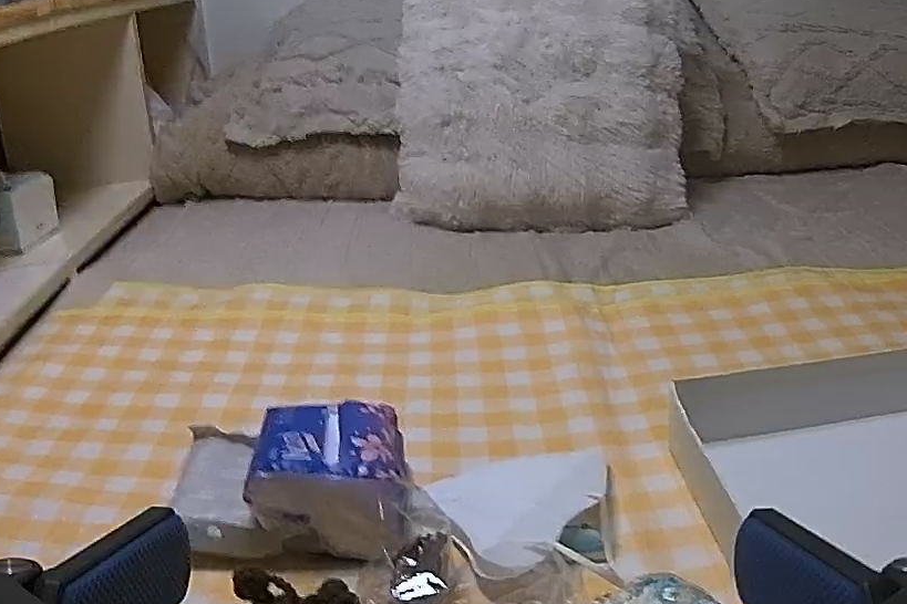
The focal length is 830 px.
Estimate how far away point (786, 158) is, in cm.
111.1
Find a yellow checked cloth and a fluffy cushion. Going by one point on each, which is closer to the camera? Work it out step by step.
Yellow checked cloth: at (352, 355), depth ≈ 69.2 cm
Fluffy cushion: at (542, 101), depth ≈ 94.2 cm
Comparison: 69.2 < 94.2
Answer: yellow checked cloth
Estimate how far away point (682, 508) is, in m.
0.48
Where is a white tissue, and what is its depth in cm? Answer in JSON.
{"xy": [526, 493], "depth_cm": 48.3}
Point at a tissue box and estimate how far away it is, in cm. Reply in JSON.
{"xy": [4, 206], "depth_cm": 83.8}
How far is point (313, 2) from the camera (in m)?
1.24
